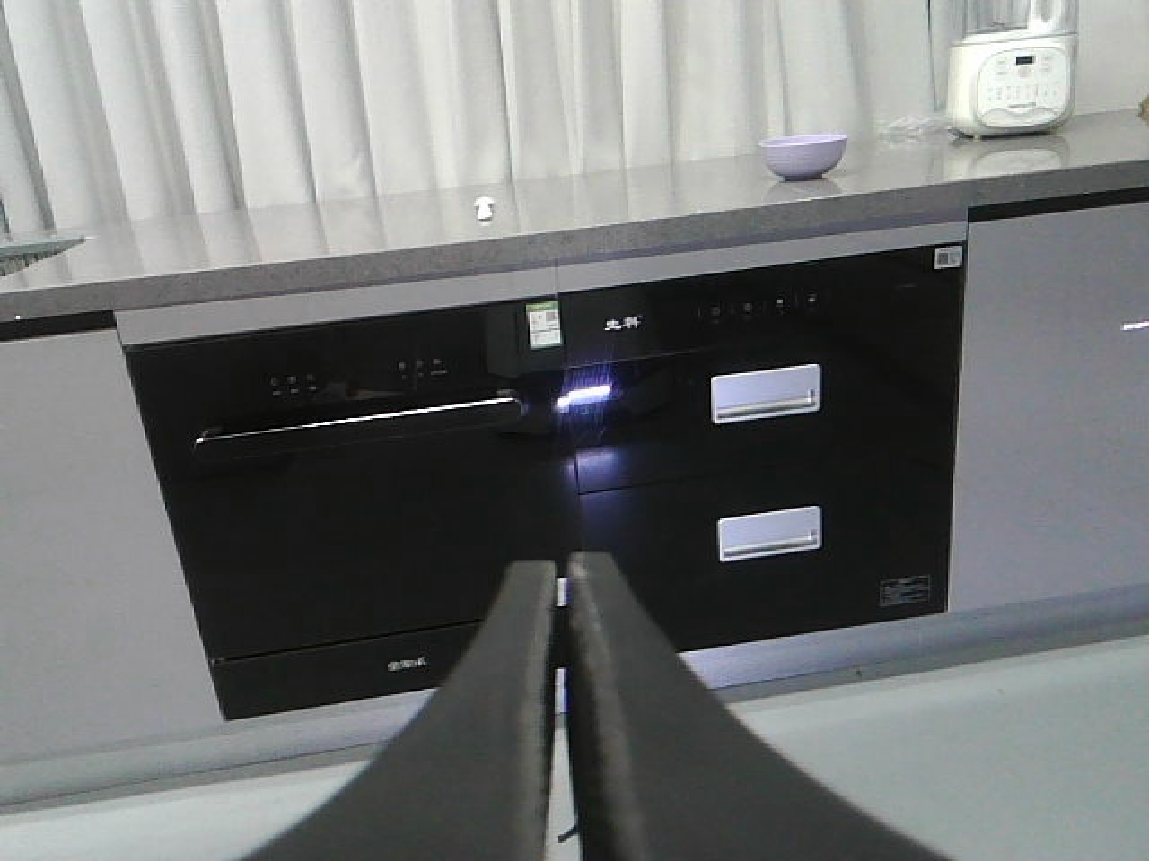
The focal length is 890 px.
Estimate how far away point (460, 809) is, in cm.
6.4
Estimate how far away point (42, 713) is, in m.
1.347
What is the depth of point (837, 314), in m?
1.291
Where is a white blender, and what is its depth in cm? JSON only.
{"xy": [1011, 70], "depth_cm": 155.4}
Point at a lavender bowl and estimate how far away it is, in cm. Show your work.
Position in the image: (801, 155)
Endpoints: (764, 160), (843, 154)
Size in pixels = √((843 − 764)² + (160 − 154)²) = 79 px
Physical size ≈ 11.5 cm
Distance = focal length × physical size / size in pixels = 890 × 11.5 / 79 = 129.6 cm
